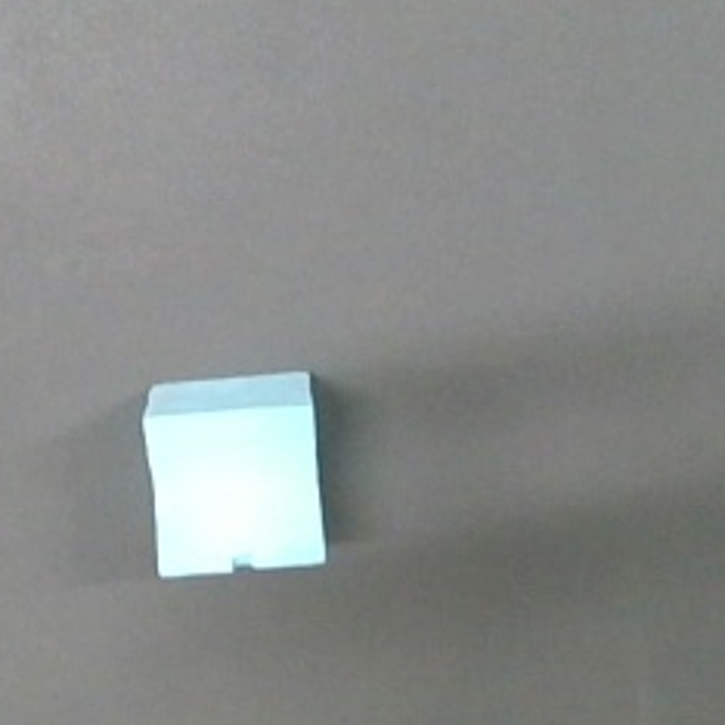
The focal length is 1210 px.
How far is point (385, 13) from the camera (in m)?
0.440
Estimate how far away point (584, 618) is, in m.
0.502
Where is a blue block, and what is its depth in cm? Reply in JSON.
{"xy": [233, 441], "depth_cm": 41.9}
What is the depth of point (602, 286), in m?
0.467
